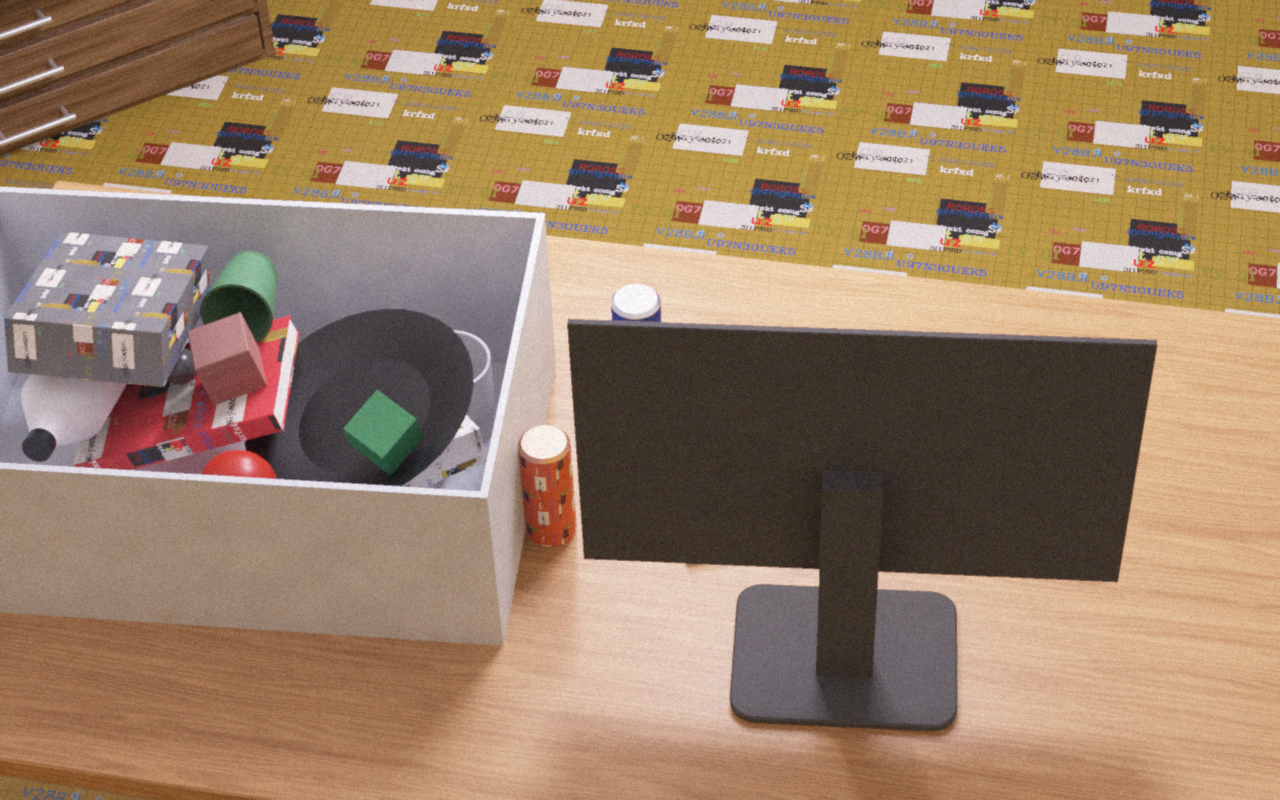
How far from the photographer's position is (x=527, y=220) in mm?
2586

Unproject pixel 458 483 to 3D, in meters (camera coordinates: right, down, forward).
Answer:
(-0.192, 0.088, 2.617)

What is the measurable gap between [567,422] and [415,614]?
1.088 ft

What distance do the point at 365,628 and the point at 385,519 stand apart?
6.75 inches

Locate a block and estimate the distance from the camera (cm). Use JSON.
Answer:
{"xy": [227, 359], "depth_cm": 247.9}

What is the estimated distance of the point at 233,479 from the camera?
7.660 feet

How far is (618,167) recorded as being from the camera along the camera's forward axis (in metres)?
3.924

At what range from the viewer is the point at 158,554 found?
242.2 cm

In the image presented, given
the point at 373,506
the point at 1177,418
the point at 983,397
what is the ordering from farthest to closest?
the point at 1177,418
the point at 373,506
the point at 983,397

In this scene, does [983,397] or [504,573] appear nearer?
[983,397]

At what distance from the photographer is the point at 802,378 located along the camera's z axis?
2.161 metres

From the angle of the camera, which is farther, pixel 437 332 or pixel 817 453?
pixel 437 332

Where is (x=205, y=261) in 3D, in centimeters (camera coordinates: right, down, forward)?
(-45.4, -14.5, 258.8)

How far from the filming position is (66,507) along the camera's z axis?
238.5 cm

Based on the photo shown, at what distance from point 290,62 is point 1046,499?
2.217 m

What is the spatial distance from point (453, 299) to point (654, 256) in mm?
289

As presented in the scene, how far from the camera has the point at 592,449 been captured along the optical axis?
7.376 ft

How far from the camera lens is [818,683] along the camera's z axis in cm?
240.9
